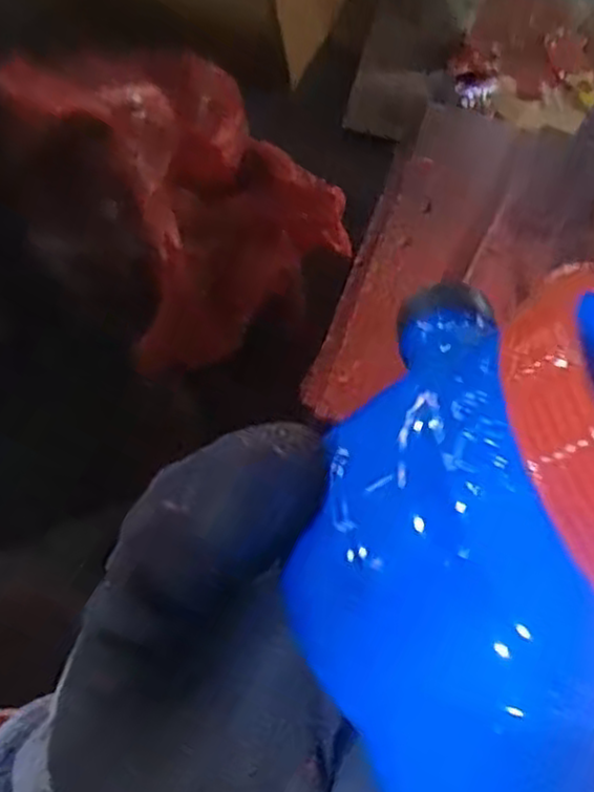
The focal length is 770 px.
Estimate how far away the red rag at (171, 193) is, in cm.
57.4
